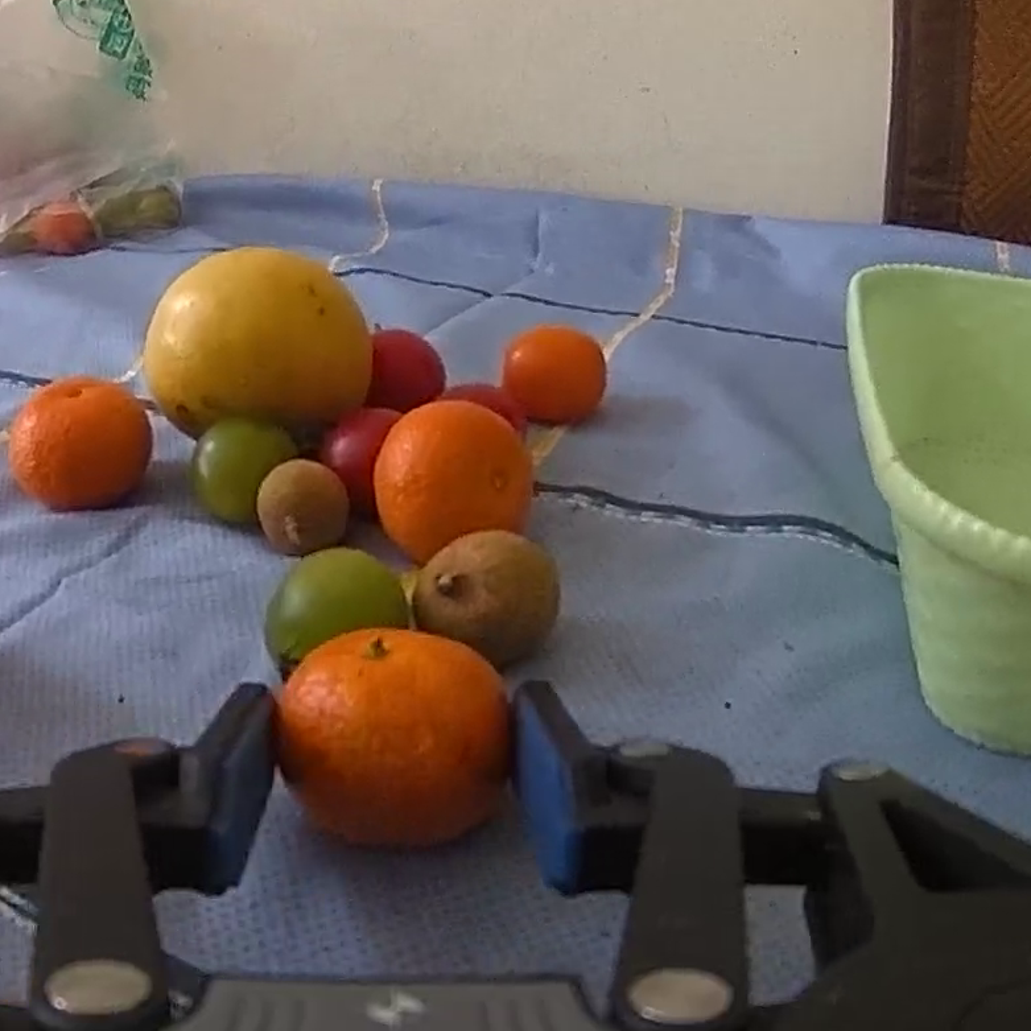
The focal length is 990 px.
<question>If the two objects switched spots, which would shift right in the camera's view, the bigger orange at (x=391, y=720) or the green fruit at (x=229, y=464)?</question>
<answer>the green fruit</answer>
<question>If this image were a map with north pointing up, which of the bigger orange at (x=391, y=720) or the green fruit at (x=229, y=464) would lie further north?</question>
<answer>the green fruit</answer>
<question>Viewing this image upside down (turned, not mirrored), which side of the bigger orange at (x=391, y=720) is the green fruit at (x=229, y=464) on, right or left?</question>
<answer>right</answer>
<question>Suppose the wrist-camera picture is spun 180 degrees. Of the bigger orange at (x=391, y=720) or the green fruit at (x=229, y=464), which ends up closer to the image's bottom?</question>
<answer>the green fruit</answer>
